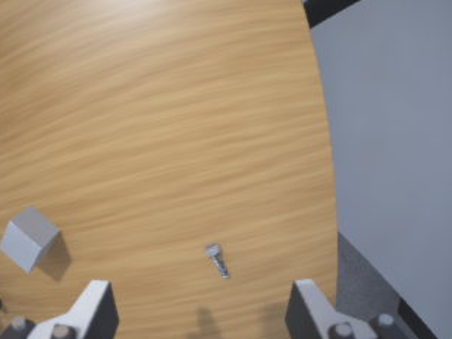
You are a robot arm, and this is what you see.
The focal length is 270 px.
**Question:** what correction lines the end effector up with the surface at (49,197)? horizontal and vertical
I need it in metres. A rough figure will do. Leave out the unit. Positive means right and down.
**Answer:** [-0.12, -0.01]

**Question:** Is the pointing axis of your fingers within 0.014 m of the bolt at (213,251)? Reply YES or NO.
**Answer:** NO.

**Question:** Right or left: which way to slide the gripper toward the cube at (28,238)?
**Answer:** left

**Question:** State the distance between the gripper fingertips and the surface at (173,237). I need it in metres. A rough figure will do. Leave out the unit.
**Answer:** 0.11

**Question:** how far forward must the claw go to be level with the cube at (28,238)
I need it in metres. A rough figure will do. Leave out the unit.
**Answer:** 0.07

